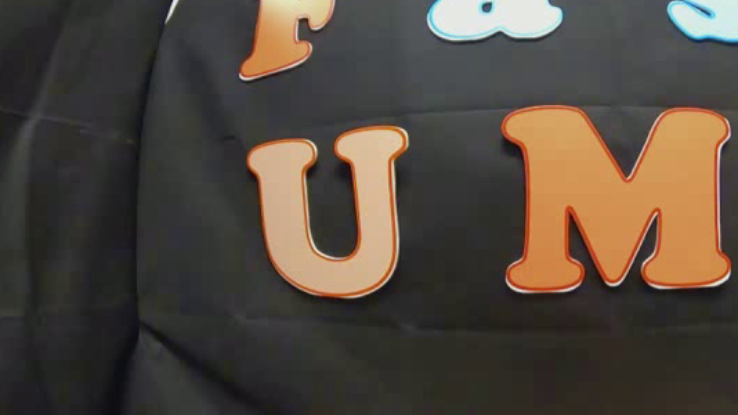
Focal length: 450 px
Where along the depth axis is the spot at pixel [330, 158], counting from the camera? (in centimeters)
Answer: 76.9 cm
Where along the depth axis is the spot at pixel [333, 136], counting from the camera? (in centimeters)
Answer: 77.0 cm
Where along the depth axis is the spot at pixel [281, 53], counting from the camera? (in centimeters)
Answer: 84.1 cm
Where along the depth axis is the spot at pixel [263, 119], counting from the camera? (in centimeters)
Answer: 82.9 cm
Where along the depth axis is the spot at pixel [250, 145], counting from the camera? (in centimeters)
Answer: 83.7 cm
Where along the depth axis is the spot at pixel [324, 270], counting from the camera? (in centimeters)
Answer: 76.5 cm
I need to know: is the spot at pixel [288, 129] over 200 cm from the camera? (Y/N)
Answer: N
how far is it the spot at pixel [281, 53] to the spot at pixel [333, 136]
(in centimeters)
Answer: 25.6 cm
